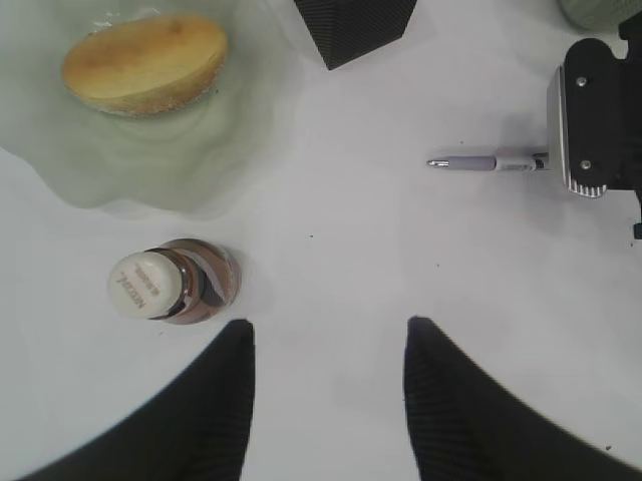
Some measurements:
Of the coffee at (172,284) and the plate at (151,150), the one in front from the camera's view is the coffee.
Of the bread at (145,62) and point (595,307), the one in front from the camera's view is the bread at (145,62).
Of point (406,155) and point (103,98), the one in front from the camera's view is point (103,98).
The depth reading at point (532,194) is 41.4 cm.
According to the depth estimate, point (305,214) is 40.5 cm from the camera.
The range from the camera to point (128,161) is 39.7 cm.
